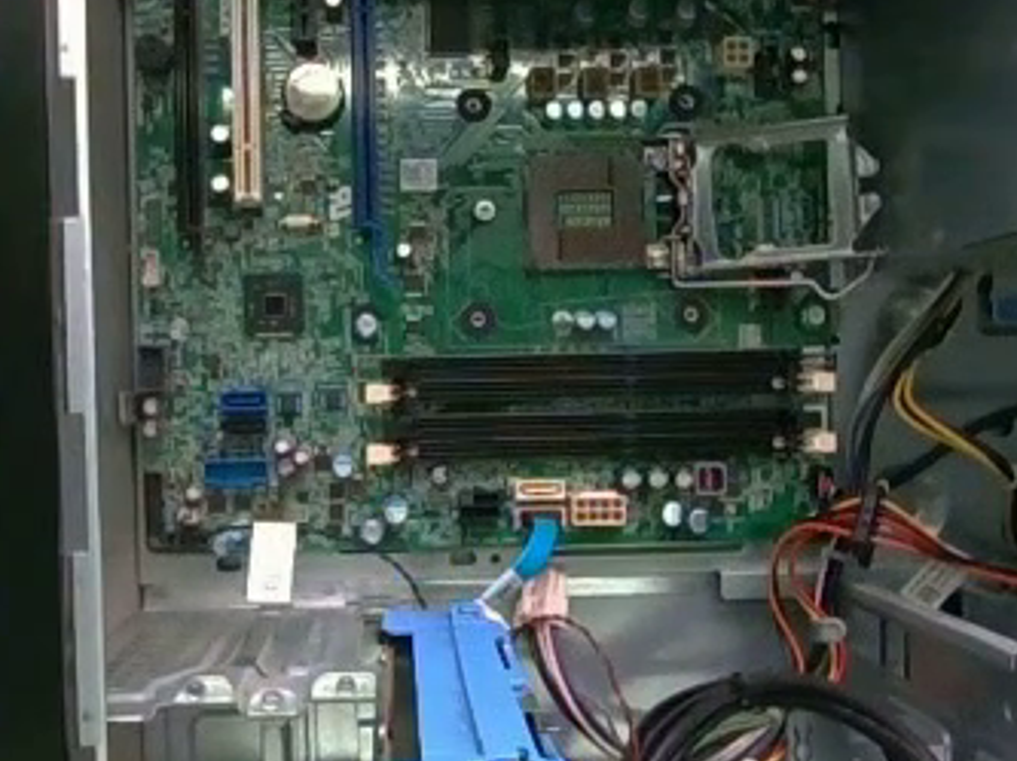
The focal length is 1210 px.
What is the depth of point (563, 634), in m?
0.435
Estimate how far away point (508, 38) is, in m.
0.423
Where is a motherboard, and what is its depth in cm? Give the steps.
Pixel: (505, 206)
Edges: (136, 206), (869, 197)
Apparent size = √((869 − 136)² + (206 − 197)²) = 733 px
Actual size ≈ 24.9 cm
Distance from the camera = focal length × actual size ÷ apparent size = 1210 × 24.9 ÷ 733 = 41.1 cm
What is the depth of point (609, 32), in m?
0.423
